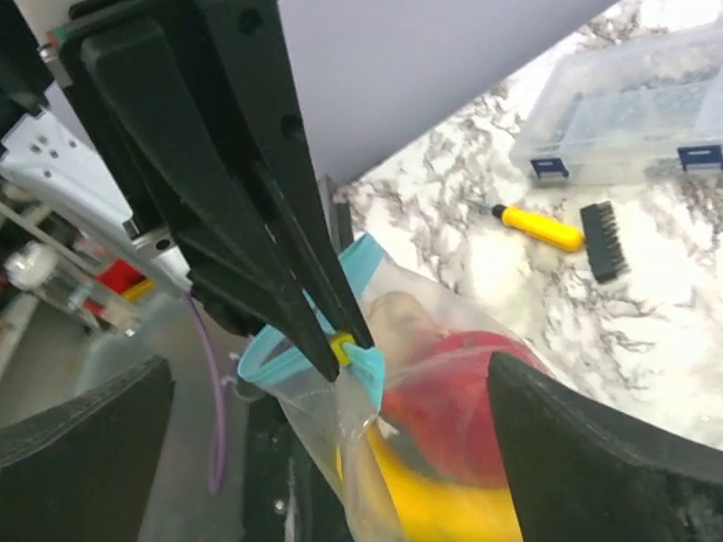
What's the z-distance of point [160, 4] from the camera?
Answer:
Its depth is about 148 mm.
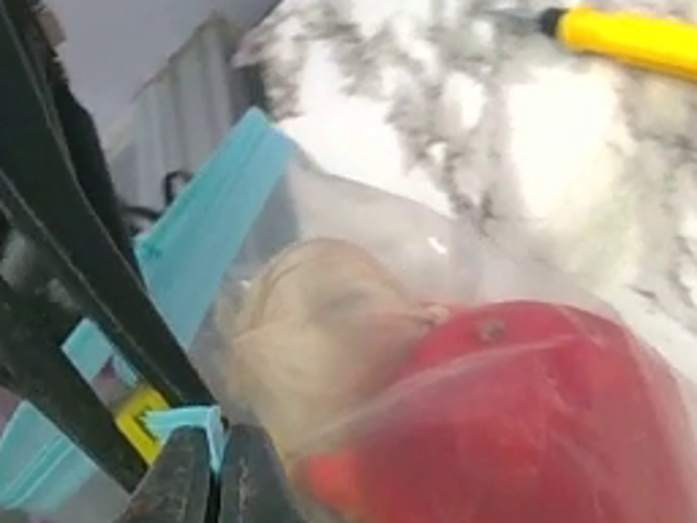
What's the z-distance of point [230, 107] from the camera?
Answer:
Its depth is about 681 mm.
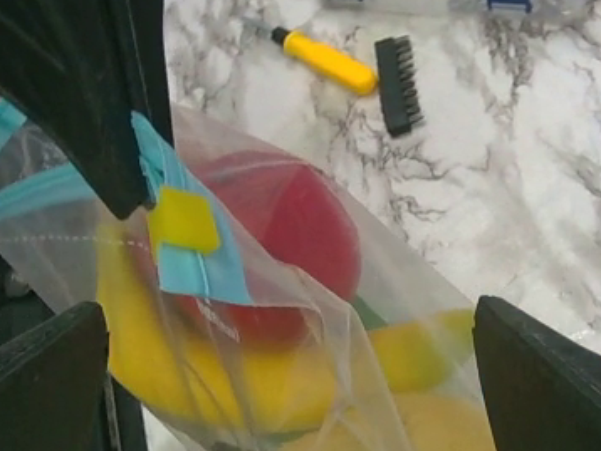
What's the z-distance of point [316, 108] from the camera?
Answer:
Its depth is about 458 mm.
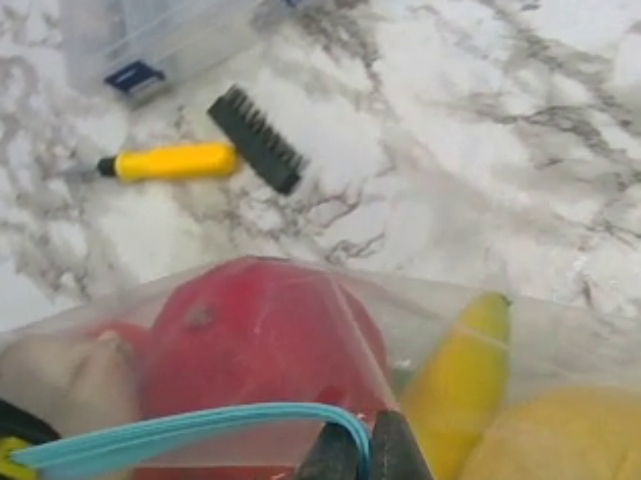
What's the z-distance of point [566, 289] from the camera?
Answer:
Its depth is about 349 mm.
